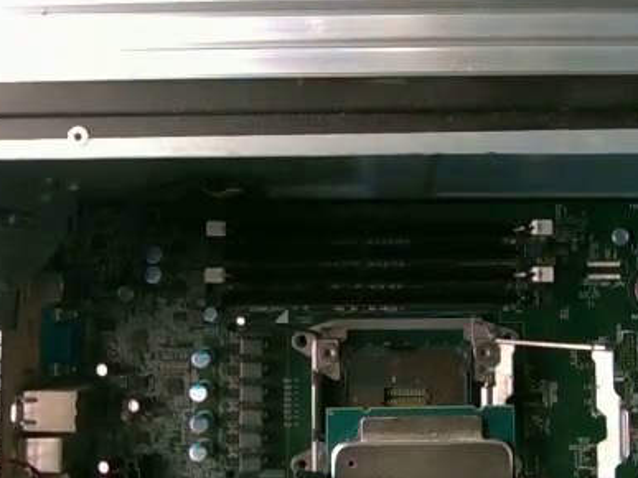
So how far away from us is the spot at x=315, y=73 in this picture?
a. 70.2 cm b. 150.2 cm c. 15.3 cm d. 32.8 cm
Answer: d. 32.8 cm
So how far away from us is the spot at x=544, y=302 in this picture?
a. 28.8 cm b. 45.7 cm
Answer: a. 28.8 cm
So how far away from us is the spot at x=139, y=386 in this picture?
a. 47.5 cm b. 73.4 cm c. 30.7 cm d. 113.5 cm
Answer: c. 30.7 cm
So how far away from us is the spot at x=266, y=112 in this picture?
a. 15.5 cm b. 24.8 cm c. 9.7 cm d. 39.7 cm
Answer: a. 15.5 cm
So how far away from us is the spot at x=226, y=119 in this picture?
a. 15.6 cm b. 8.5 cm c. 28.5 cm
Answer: a. 15.6 cm
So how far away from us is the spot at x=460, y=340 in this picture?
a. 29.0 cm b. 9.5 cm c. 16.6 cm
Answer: a. 29.0 cm
